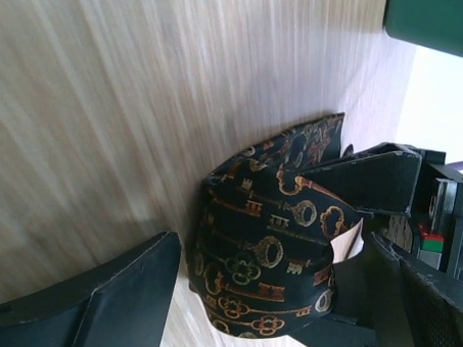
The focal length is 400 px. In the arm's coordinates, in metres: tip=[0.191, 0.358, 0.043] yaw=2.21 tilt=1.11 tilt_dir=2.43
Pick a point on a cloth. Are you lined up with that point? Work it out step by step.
Cloth: pixel (261, 270)
Where the gripper would land, going straight down: (267, 234)
Offset right in the image: about -0.017 m
Offset up in the image: about 0.001 m
Image right, in the arm's axes = (cos(yaw), sin(yaw)) = (cos(2.21), sin(2.21)) = (-0.597, 0.803)
Image up, in the arm's axes = (-sin(yaw), cos(yaw)) = (-0.803, -0.597)
Move = offset right * image right + offset up * image up = -0.017 * (-0.597, 0.803) + 0.001 * (-0.803, -0.597) = (0.009, -0.014) m
Goal = tip + move = (0.191, 0.358) + (0.009, -0.014) = (0.200, 0.344) m
Distance to move = sqrt(0.009^2 + (-0.014)^2) = 0.017 m
Lined up (within 0.02 m)? 0.017 < 0.02, so yes
